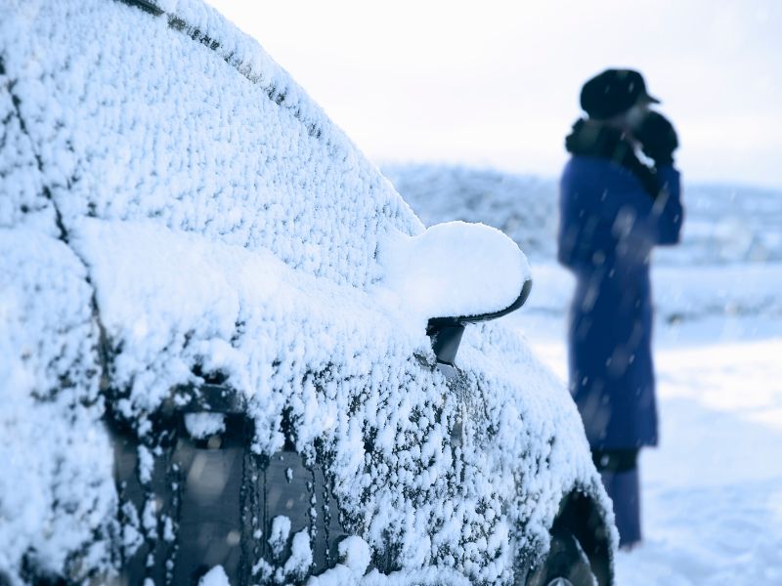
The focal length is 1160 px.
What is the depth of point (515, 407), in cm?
262.3
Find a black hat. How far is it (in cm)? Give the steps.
Location: (614, 93)
Edges: (581, 101), (645, 86)
Apparent size = √((645 − 581)² + (101 − 86)²) = 66 px
True size ≈ 21.4 cm
Distance = focal length × true size ÷ apparent size = 1160 × 21.4 ÷ 66 = 376.1 cm
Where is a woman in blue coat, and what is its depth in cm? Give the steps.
Location: (617, 272)
Edges: (617, 69), (621, 542)
Apparent size = √((621 − 617)² + (542 − 69)²) = 473 px
True size ≈ 153.4 cm
Distance = focal length × true size ÷ apparent size = 1160 × 153.4 ÷ 473 = 376.2 cm
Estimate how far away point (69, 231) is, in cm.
201.3
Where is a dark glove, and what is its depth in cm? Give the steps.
Location: (658, 139)
Edges: (649, 111), (666, 164)
Apparent size = √((666 − 649)² + (164 − 111)²) = 56 px
True size ≈ 18.0 cm
Distance = focal length × true size ÷ apparent size = 1160 × 18.0 ÷ 56 = 372.9 cm
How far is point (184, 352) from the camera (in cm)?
205.5
